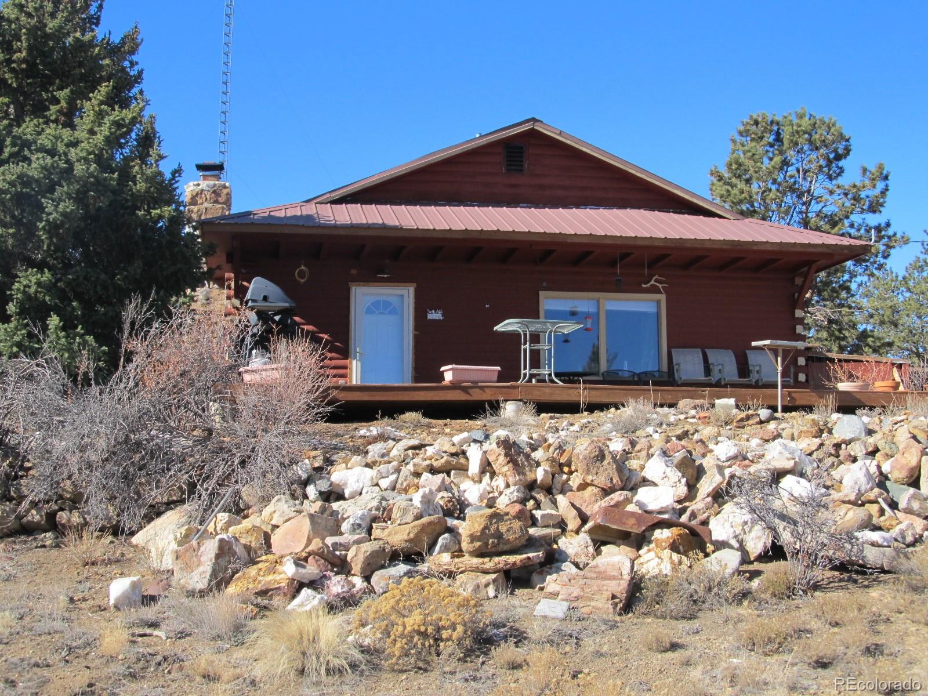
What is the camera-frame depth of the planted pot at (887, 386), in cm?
1229.7
